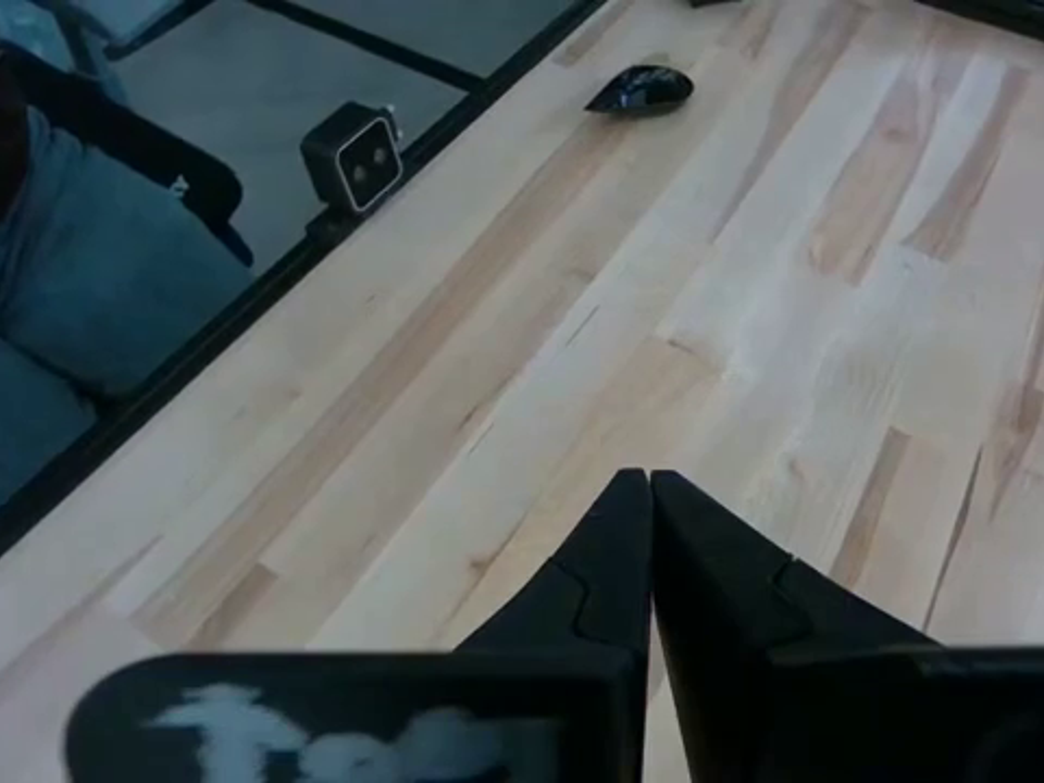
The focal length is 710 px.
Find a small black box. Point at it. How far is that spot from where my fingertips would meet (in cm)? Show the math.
Where the fingertips would meet: pixel (663, 512), depth ≈ 10.9 cm
Small black box: pixel (351, 155), depth ≈ 38.9 cm
Forward = object depth - fingertip depth = 38.9 - 10.9 = 28.0 cm
Right of the fingertips ≈ -14.4 cm
Down from the fingertips ≈ -14.8 cm
Straight-line distance = sqrt(forward^2 + right^2 + down^2) = sqrt(28.0^2 + (-14.4)^2 + (-14.8)^2) = 34.8 cm
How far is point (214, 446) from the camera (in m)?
0.338
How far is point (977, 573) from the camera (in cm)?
31.7
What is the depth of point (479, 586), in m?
0.306
